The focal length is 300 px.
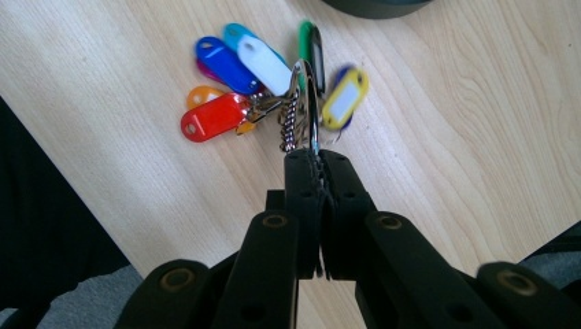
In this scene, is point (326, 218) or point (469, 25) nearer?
point (326, 218)

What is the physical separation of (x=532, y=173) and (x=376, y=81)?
0.17m

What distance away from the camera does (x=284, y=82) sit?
191mm

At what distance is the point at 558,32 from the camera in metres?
0.24

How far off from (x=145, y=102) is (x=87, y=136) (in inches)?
1.69

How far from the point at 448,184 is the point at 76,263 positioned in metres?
0.32

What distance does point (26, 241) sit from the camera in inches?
8.87

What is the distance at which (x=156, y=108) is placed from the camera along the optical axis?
19.5cm

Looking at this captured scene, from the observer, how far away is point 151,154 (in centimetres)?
19.8

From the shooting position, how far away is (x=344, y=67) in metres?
0.22

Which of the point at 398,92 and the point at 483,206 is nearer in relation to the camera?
the point at 398,92

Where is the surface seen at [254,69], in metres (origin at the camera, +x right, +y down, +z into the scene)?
(-0.022, -0.060, 0.187)

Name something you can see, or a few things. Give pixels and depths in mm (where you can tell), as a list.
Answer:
- red tag [213, 117]: 192 mm
- green tag [306, 37]: 197 mm
- yellow tag [345, 96]: 213 mm
- blue tag [224, 61]: 188 mm
- short chain [291, 124]

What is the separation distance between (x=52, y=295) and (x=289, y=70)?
0.28 meters

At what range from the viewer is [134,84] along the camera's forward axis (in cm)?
19.0

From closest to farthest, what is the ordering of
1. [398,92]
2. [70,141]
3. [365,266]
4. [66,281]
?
1. [365,266]
2. [70,141]
3. [398,92]
4. [66,281]

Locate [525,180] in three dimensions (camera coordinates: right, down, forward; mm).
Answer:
(210, 14, 264)

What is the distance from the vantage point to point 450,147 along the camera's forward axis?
0.24 meters
